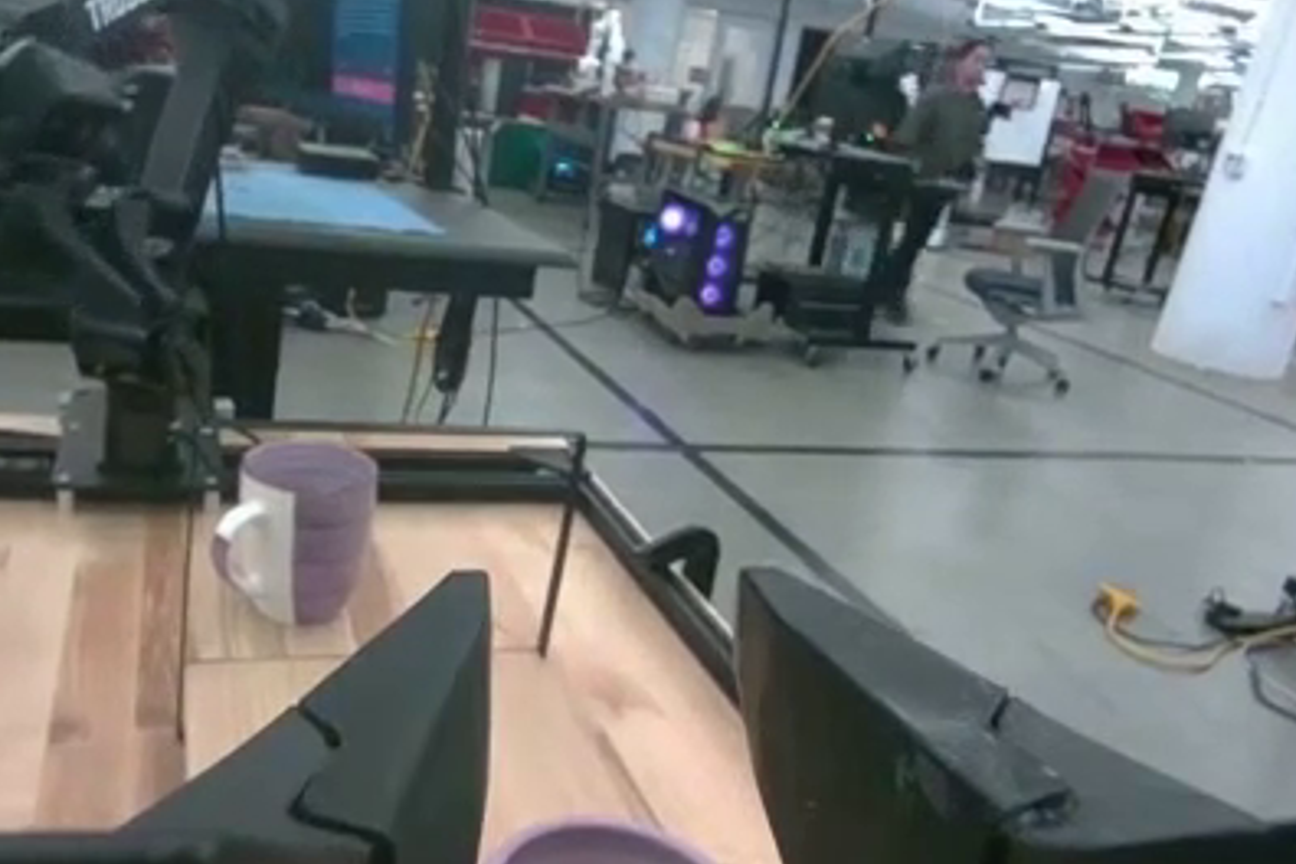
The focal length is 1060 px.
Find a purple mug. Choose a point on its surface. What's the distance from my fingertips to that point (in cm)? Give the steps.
Where the fingertips would meet: at (613, 606), depth ≈ 10.9 cm
Purple mug: at (292, 535), depth ≈ 65.3 cm
Ahead = object depth - fingertip depth = 65.3 - 10.9 = 54.4 cm
Right of the fingertips ≈ -14.4 cm
Down from the fingertips ≈ 4.9 cm
Total distance = √(ahead² + right² + down²) = √(54.4² + (-14.4)² + 4.9²) = 56.5 cm
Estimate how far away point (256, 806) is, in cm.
6.1
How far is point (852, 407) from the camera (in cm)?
410.6
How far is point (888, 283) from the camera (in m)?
4.852
